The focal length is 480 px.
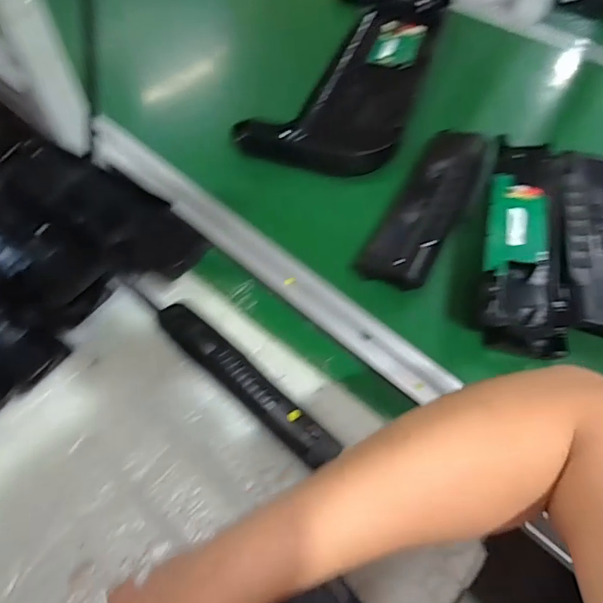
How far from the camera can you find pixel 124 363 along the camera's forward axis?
440mm

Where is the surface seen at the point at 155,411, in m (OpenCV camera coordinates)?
(-0.129, 0.097, 0.420)

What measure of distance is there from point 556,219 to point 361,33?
0.466 m

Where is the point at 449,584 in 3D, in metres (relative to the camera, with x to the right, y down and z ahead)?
(0.107, 0.205, 0.351)

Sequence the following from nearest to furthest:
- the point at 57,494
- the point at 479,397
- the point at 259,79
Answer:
the point at 479,397
the point at 57,494
the point at 259,79

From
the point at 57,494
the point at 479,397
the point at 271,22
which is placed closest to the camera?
the point at 479,397

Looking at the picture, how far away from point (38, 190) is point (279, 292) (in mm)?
264

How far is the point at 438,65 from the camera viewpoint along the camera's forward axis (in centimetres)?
69.9

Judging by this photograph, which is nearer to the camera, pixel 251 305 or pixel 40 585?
pixel 40 585

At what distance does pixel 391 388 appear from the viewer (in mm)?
434

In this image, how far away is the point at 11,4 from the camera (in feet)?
1.335

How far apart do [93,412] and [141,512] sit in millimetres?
100

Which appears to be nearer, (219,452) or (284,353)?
(219,452)

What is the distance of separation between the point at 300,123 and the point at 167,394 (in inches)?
15.97

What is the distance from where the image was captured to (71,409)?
415 mm

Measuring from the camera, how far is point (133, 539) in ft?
1.189

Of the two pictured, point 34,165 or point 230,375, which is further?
point 34,165

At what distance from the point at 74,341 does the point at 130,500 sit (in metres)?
0.163

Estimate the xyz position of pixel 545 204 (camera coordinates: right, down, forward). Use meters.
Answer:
(0.251, -0.100, 0.495)

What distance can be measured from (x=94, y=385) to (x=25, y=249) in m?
0.148

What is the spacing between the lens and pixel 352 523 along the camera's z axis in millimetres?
229

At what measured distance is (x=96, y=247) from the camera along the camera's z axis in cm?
40.9

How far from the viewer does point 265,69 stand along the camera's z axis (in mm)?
1542
